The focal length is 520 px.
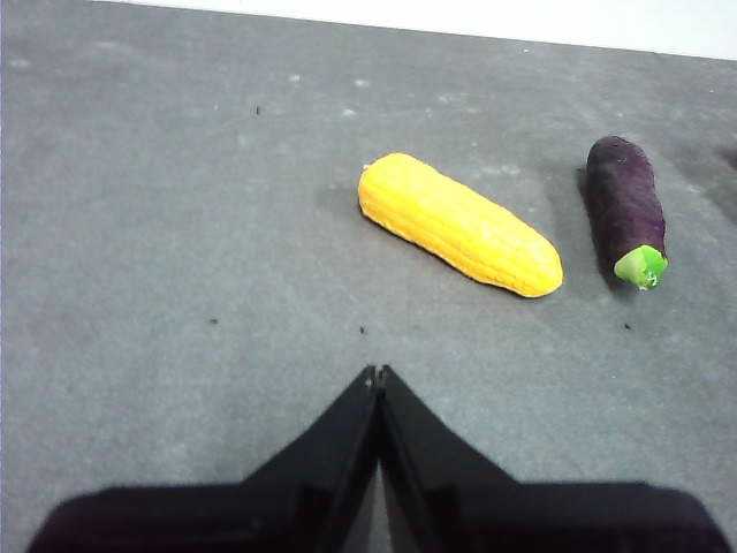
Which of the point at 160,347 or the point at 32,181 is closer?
the point at 160,347

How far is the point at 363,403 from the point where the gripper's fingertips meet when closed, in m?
0.025

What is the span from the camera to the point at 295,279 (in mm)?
284

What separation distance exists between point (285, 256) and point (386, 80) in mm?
295

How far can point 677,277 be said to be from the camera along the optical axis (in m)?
0.330

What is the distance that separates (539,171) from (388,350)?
0.778ft

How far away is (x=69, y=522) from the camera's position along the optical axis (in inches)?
2.09

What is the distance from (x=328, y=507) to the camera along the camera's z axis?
0.072m

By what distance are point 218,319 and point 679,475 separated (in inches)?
8.53

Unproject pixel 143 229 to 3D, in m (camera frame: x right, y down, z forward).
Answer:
(-0.133, -0.027, 0.300)

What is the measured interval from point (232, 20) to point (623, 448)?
0.587m

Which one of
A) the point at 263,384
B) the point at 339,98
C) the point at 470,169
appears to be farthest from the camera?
the point at 339,98

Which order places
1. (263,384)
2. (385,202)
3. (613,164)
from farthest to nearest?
(613,164)
(385,202)
(263,384)

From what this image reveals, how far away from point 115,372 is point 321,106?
30.6cm

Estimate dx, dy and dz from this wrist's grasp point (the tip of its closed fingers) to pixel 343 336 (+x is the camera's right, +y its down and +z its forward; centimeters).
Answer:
(-1.6, 0.2, 12.4)

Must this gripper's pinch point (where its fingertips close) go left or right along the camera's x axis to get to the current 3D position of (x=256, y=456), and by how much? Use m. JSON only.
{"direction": "left", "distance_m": 0.047}

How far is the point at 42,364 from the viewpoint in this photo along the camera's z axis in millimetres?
224

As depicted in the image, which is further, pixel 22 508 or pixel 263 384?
pixel 263 384

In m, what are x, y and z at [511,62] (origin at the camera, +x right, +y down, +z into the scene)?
(0.155, -0.247, 0.605)

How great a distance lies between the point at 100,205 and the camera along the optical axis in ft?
1.022

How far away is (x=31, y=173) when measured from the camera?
12.91 inches

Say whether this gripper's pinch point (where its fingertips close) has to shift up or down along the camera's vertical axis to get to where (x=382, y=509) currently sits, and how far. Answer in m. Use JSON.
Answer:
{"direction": "down", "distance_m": 0.058}

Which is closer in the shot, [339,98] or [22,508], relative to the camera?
[22,508]

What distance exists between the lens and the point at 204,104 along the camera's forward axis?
1.410 ft

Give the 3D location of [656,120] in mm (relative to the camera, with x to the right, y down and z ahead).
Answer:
(279, -157, 524)

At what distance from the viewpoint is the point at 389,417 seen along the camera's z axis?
0.101 meters

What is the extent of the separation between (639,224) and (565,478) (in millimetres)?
169
